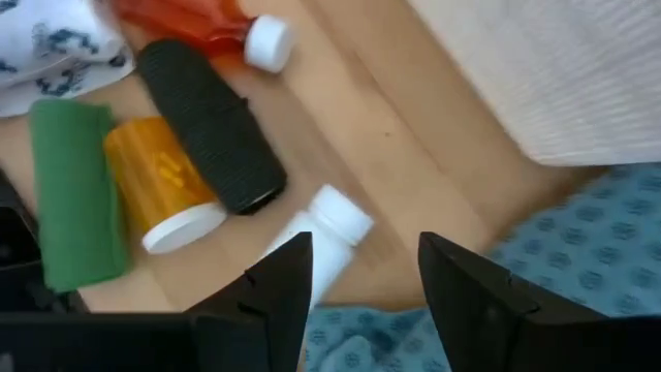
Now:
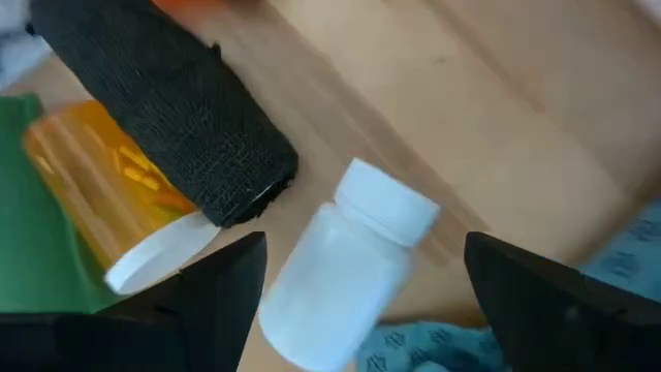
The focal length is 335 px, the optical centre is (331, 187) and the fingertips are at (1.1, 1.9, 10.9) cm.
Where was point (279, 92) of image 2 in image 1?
[280, 135]
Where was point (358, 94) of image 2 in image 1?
[331, 145]
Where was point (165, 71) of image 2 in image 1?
[216, 110]
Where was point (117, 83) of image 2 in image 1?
[186, 111]
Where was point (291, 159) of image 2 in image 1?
[283, 178]
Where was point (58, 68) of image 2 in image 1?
[125, 90]
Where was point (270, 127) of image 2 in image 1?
[272, 155]
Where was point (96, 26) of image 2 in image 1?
[179, 77]
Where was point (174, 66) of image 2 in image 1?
[221, 108]
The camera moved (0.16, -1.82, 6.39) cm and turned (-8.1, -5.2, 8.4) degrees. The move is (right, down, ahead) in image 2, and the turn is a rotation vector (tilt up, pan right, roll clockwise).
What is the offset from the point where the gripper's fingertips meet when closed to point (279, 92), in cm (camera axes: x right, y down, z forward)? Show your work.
Same point in image 1: (280, 135)
Lens distortion: small
Without the rotation = (280, 135) rotated by (8.1, 5.2, -8.4) degrees = (299, 92)
Shift in x = 299 - 279 = 20 px
Pixels from centre = 299 - 331 = -32 px
Depth = (focal length * move right - pixels from centre * move ahead) / shift = (335 * 0.16 - (-32) * 6.39) / 20 = (53.6 - (-204.48)) / 20 = 258.08 / 20 = 12.9 cm
Right of the camera = (x - centre x) * depth / focal length = (279 - 331) * 12.9 / 335 = -2.0 cm
Down from the camera = (y - centre y) * depth / focal length = (92 - 187) * 12.9 / 335 = -3.7 cm
From the fingertips = (right, down, depth) - fingertips = (-2.0, -3.7, 12.9) - (1.1, 1.9, 10.9) = (-3.1, -5.6, 2.0) cm
Between the fingers? no
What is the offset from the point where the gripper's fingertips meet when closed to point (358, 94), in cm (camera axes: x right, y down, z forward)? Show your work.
Same point in image 1: (331, 145)
Lens distortion: small
Without the rotation = (331, 145) rotated by (8.1, 5.2, -8.4) degrees = (352, 94)
Shift in x = 352 - 358 = -6 px, too small to triangulate
Depth ~ 13.5 cm
Right of the camera = (x - centre x) * depth / focal length = (358 - 331) * 13.5 / 335 = 1.1 cm
Down from the camera = (y - centre y) * depth / focal length = (94 - 187) * 13.5 / 335 = -3.7 cm
From the fingertips = (right, down, depth) - fingertips = (1.1, -3.7, 13.5) - (1.1, 1.9, 10.9) = (0.0, -5.6, 2.6) cm
Between the fingers? no
